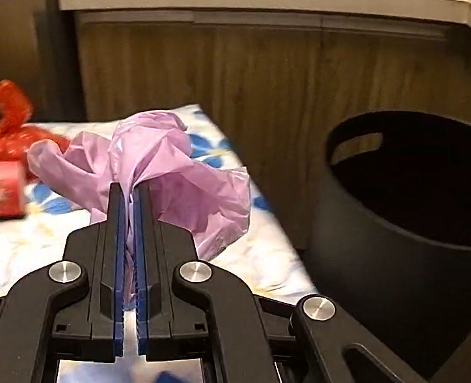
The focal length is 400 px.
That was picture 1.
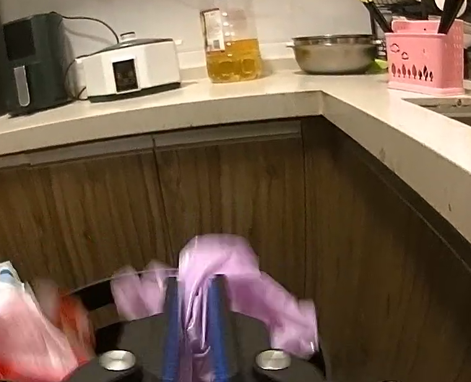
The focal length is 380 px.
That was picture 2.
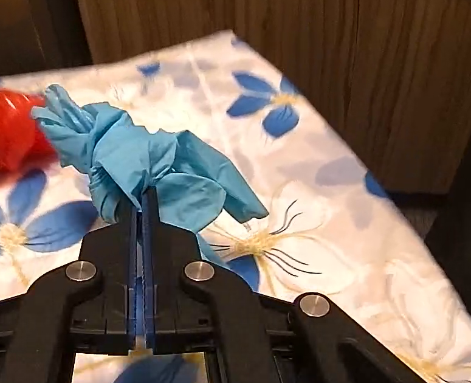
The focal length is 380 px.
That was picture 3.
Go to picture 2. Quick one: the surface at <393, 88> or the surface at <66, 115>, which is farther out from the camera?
the surface at <66, 115>
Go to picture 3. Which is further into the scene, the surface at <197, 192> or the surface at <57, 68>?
the surface at <57, 68>
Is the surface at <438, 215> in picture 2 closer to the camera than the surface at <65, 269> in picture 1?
no
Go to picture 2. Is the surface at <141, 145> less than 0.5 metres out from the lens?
no
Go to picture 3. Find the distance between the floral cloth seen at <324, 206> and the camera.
0.218 metres
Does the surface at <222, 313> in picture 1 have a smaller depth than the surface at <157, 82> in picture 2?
yes
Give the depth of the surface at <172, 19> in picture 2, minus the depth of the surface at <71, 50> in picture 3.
0.391 metres
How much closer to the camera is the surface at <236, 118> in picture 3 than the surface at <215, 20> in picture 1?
0.528 metres
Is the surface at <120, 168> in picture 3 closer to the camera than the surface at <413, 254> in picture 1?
yes
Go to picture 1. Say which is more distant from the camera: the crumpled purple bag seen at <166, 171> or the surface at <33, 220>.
the surface at <33, 220>
